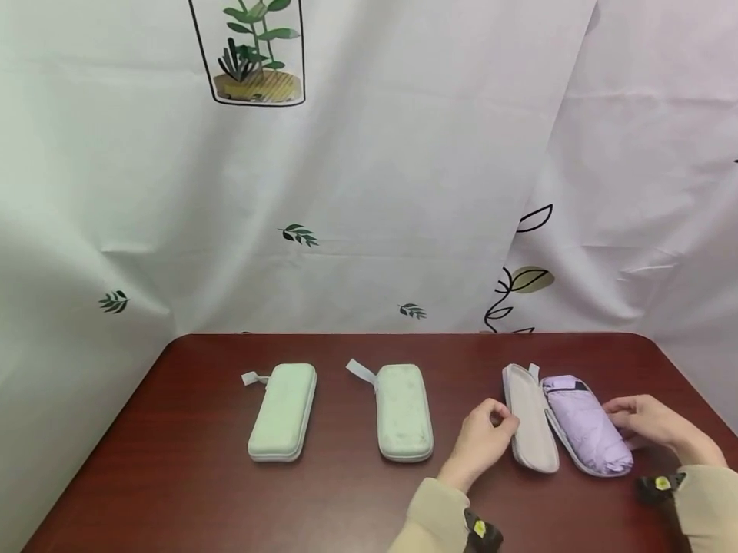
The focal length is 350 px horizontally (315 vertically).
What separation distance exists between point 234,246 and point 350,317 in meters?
0.266

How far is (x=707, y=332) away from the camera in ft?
1.871

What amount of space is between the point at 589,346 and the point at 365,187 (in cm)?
58.4

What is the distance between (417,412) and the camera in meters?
0.541

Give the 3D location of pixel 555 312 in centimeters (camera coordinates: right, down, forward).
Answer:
(37.3, 8.1, 69.1)

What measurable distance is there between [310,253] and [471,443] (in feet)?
1.314

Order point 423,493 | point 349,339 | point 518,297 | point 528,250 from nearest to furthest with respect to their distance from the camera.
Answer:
point 423,493, point 528,250, point 518,297, point 349,339

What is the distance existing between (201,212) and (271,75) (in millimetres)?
237

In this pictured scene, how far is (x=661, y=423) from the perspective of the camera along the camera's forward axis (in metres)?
0.454

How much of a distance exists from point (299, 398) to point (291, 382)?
0.109ft

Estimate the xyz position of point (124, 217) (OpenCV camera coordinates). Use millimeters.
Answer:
(-355, -96, 532)

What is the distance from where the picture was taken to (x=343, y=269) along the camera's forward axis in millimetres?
635

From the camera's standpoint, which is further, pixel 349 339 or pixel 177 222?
pixel 349 339

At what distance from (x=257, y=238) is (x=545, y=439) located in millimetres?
570

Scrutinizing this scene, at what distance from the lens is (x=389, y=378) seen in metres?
0.597

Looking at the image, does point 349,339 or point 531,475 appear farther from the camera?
point 349,339

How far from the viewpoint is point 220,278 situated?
0.641 meters

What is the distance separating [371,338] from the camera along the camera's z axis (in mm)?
762

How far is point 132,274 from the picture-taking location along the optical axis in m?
0.610

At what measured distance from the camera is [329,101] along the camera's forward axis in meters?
0.439

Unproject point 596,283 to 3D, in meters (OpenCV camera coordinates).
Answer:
(0.429, 0.016, 0.648)

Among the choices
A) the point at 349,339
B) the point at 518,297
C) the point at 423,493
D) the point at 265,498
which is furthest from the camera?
the point at 349,339

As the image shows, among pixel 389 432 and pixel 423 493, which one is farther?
pixel 389 432
